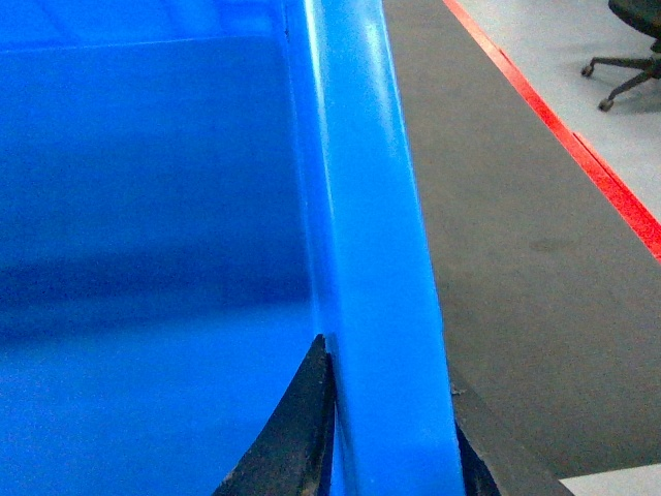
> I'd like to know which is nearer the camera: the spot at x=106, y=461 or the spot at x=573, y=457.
the spot at x=106, y=461
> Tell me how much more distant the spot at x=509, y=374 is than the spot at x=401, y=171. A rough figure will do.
258 millimetres
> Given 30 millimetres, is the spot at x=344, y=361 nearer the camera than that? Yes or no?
no
